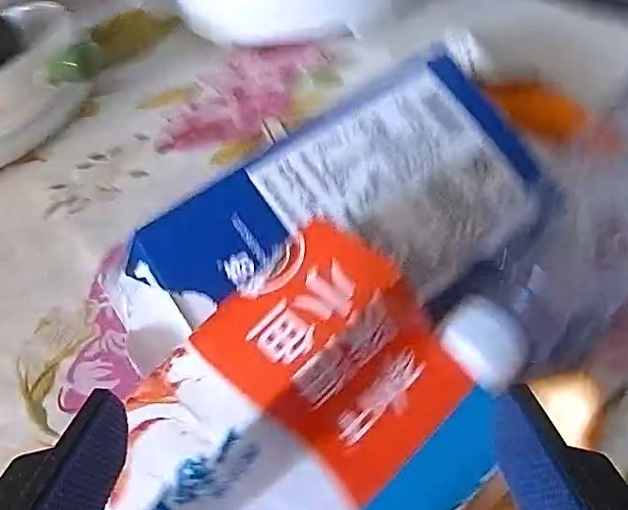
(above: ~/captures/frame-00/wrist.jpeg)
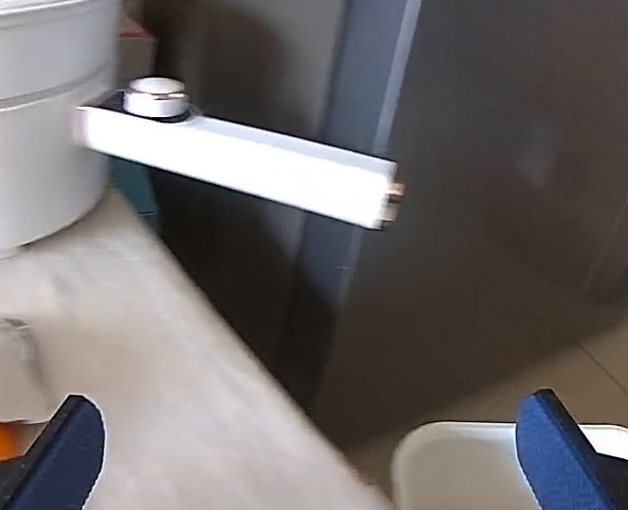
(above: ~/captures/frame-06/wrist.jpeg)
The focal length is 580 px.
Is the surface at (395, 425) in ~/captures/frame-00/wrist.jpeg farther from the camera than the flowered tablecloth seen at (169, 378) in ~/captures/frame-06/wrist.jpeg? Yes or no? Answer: no
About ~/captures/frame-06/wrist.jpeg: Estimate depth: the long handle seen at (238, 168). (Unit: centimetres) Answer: 35.1
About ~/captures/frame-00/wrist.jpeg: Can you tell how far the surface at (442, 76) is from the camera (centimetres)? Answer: 24.7
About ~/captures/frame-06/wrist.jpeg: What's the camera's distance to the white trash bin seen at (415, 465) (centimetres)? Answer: 37.5
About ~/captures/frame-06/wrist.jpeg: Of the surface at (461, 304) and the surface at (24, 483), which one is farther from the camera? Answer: surface at (461, 304)
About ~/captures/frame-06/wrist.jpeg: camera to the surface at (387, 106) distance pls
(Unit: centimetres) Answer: 37.0
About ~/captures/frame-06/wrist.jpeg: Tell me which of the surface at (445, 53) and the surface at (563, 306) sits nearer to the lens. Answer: surface at (445, 53)
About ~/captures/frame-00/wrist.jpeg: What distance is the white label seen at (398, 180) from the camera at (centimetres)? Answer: 23.0
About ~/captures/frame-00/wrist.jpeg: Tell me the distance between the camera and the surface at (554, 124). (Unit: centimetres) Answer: 28.8
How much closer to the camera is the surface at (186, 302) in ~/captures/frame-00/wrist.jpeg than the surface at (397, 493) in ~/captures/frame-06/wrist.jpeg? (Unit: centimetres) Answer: 11.9
